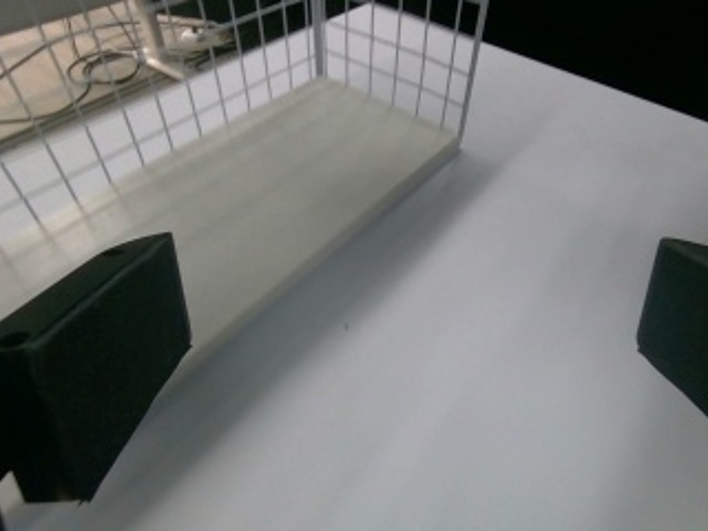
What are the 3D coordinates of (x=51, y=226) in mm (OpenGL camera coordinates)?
(-188, 24, -309)

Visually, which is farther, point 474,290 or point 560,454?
point 474,290

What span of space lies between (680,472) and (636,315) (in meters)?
0.10

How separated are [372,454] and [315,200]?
171 mm

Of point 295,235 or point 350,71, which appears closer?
point 295,235

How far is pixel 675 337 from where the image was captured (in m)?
0.07

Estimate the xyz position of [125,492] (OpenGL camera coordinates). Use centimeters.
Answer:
(-10.0, -10.0, -21.6)

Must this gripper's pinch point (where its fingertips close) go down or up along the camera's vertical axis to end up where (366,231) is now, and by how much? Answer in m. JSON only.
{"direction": "up", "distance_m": 0.031}

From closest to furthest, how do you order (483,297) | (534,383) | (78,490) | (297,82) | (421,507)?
1. (78,490)
2. (421,507)
3. (534,383)
4. (483,297)
5. (297,82)

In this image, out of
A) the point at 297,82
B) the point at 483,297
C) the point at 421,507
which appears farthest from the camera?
the point at 297,82

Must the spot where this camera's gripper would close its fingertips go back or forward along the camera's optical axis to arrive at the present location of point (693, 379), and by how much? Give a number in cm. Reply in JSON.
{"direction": "back", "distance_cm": 4.1}

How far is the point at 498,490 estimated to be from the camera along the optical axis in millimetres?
215

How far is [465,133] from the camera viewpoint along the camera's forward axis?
40.9 centimetres

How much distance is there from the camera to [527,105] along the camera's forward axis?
1.453ft

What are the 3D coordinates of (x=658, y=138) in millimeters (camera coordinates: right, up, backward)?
(271, 114, -411)

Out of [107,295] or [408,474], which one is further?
[408,474]

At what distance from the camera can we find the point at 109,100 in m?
1.67

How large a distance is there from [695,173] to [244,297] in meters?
0.37

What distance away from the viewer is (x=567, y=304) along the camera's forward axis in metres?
0.29

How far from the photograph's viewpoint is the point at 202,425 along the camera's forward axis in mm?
236

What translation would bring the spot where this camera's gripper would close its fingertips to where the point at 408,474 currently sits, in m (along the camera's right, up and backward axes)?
(0.009, -0.089, -0.107)

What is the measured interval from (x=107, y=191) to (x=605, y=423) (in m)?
0.34

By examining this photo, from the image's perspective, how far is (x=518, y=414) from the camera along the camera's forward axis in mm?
240

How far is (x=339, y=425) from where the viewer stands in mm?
236

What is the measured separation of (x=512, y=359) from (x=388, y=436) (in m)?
0.08

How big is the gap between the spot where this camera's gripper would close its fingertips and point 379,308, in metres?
0.17

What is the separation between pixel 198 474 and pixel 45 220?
19.8cm
